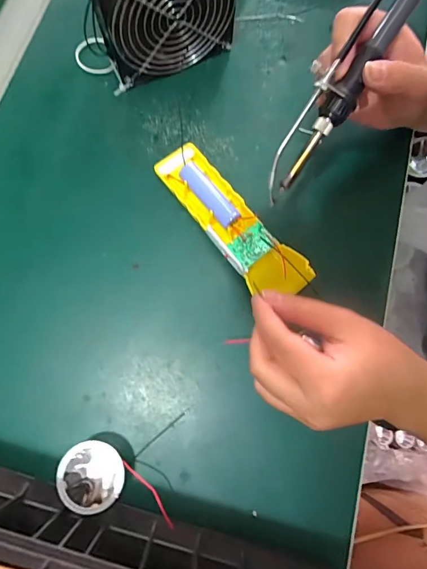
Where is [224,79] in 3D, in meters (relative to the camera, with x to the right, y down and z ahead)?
(0.012, -0.209, 0.368)

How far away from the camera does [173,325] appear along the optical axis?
32.7 cm

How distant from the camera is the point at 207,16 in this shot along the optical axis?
31.9 cm

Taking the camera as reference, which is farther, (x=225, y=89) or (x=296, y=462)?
(x=225, y=89)

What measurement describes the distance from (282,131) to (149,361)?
247 mm

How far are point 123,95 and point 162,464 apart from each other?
1.099 ft

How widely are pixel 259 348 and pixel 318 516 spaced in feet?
0.481

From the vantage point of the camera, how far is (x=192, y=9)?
0.305 metres

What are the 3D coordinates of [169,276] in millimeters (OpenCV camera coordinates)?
(-39, -9, 335)

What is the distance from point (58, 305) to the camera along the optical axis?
1.059 ft

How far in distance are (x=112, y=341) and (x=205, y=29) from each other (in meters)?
0.294

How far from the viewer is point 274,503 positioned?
11.85 inches

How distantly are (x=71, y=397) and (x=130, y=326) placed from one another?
7.1cm

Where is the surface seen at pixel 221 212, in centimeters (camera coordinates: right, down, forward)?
(0.7, -6.1, 31.0)

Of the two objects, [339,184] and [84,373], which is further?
[339,184]

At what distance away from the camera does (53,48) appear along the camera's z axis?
0.370 meters

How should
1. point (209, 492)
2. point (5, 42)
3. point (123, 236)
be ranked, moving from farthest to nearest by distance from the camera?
1. point (5, 42)
2. point (123, 236)
3. point (209, 492)

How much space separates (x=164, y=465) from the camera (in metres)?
0.301

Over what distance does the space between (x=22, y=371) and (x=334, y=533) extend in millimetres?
268

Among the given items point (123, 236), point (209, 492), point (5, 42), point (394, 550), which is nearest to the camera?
point (209, 492)

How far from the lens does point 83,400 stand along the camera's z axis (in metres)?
0.310

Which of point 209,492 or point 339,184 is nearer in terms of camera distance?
point 209,492

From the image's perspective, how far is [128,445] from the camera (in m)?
0.302
